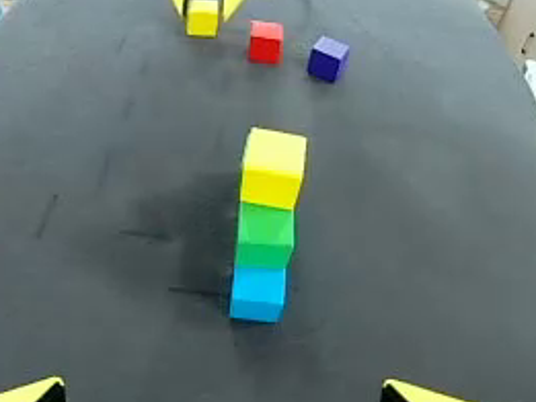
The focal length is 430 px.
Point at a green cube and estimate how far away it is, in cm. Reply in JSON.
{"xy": [263, 224], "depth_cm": 23.5}
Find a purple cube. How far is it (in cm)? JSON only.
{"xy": [327, 60], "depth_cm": 38.0}
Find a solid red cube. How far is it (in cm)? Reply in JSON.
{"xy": [268, 33], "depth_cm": 38.6}
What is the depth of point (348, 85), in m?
0.400
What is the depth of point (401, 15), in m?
0.496
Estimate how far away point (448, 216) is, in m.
0.320
